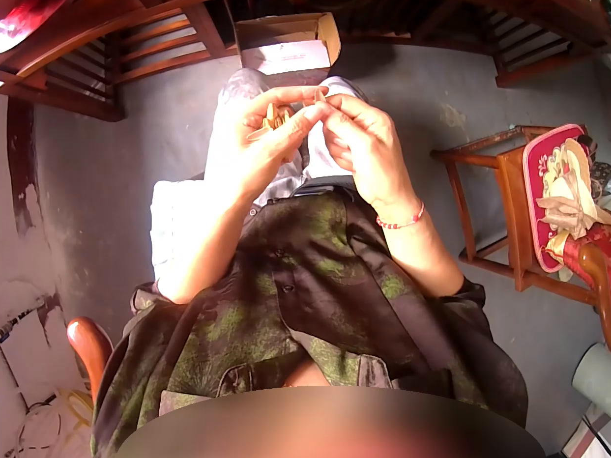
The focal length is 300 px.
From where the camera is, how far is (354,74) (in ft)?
3.16

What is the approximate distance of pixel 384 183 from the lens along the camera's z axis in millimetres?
271

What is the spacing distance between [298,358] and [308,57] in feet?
2.64

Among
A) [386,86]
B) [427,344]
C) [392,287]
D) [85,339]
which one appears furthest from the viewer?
[386,86]

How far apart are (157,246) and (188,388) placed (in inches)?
18.76

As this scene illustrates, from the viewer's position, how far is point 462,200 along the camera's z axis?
0.95 metres

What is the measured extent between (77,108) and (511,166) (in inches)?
54.01

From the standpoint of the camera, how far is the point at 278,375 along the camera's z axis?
198 mm

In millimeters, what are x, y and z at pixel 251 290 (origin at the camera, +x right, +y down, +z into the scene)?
(-56, 65, 310)

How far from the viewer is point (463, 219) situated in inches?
37.69

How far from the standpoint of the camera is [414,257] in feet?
1.06

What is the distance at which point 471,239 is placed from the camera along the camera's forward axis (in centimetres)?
97.9

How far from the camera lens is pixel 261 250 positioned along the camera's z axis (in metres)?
0.38

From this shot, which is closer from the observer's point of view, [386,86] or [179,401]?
[179,401]

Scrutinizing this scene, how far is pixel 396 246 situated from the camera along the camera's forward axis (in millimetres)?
339

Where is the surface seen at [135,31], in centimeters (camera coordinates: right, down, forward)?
(-63.0, -79.5, 85.3)

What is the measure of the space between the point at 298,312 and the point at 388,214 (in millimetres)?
132

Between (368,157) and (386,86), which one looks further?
(386,86)

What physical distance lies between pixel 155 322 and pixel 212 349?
9.5 centimetres

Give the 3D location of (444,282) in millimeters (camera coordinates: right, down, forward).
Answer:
(169, 62, 332)

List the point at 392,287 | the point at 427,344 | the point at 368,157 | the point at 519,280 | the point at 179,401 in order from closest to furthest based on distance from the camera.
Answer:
the point at 179,401
the point at 427,344
the point at 368,157
the point at 392,287
the point at 519,280

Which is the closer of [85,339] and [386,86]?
[85,339]

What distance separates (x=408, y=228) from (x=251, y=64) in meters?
0.69
